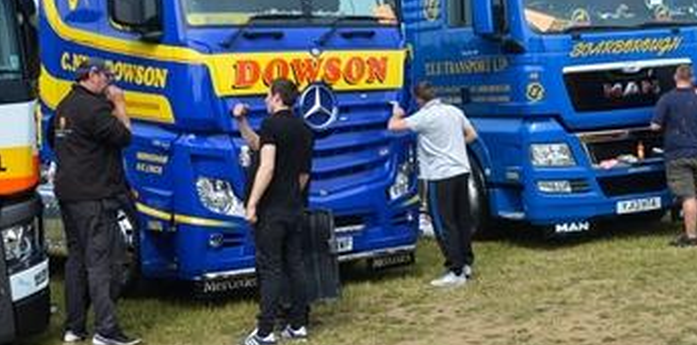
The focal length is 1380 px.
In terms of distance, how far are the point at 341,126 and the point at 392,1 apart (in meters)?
1.22

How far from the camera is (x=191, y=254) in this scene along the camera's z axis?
9.75m

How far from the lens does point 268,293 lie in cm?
866

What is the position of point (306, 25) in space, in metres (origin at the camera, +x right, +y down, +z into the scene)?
(-0.31, -1.08, 10.16)

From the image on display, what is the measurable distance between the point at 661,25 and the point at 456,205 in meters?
3.08

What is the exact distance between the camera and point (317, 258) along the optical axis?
29.9 feet

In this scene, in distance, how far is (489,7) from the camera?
477 inches

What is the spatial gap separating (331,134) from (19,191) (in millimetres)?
2532

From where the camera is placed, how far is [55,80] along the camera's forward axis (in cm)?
1079

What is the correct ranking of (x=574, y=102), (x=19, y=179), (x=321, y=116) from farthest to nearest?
(x=574, y=102), (x=321, y=116), (x=19, y=179)

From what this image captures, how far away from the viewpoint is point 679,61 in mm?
12553

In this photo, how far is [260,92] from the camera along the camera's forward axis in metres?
9.79

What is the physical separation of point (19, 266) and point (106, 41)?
231 centimetres

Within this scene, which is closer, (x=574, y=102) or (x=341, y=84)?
(x=341, y=84)

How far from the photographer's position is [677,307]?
31.0 ft

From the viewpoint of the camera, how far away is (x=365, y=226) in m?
10.5

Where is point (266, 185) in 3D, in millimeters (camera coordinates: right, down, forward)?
(-504, 79, 8577)

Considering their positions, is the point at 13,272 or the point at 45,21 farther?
the point at 45,21

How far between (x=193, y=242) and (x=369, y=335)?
1496 mm

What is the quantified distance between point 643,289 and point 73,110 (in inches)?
171

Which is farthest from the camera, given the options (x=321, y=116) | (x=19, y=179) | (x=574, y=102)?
(x=574, y=102)

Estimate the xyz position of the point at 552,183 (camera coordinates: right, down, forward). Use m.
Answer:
(1.82, 0.10, 12.28)

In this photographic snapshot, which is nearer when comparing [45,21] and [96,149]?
[96,149]
